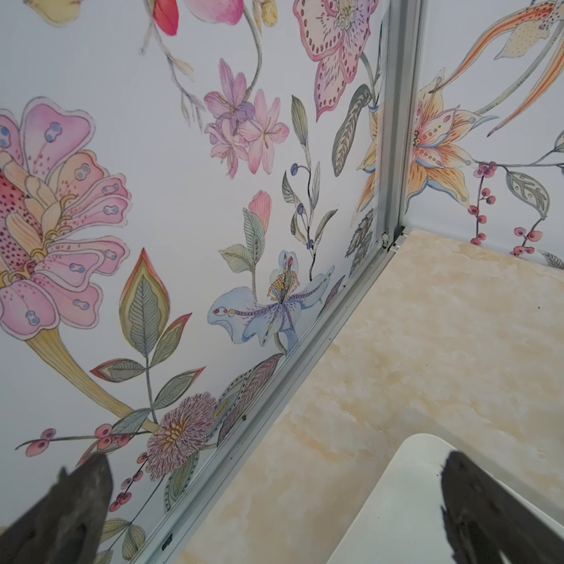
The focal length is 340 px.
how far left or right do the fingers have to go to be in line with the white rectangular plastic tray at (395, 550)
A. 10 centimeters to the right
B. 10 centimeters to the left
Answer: A
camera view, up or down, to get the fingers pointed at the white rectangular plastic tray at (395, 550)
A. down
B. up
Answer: A
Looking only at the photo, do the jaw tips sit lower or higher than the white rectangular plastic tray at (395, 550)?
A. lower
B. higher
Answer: B
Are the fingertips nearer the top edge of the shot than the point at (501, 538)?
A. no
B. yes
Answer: B
